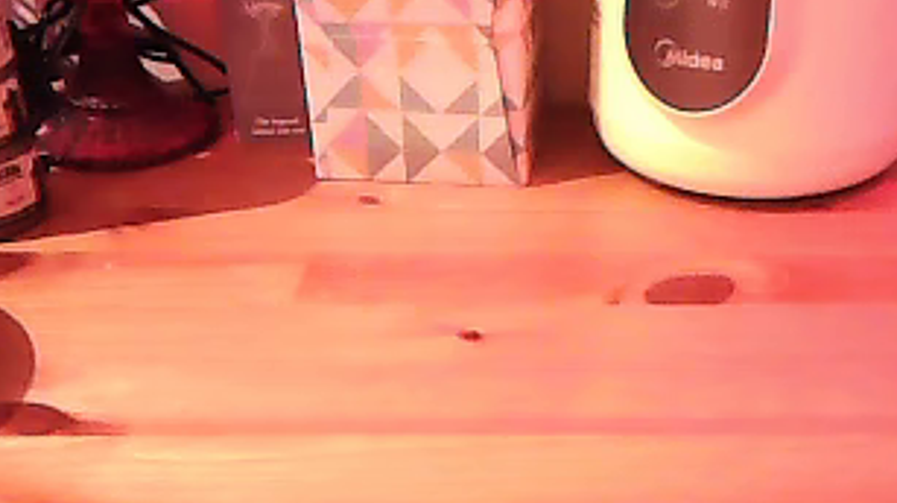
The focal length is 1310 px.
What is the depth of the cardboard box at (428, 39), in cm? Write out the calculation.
Physical span ≈ 10.0 cm
Edge pixels: (302, 39), (533, 39)
Apparent span = 533 − 302 = 231 px
Distance from the camera = focal length × physical span / apparent span = 1310 × 10.0 / 231 = 56.7 cm
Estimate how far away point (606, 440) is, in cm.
41.0
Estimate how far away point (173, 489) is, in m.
0.389
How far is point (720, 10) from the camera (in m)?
0.538
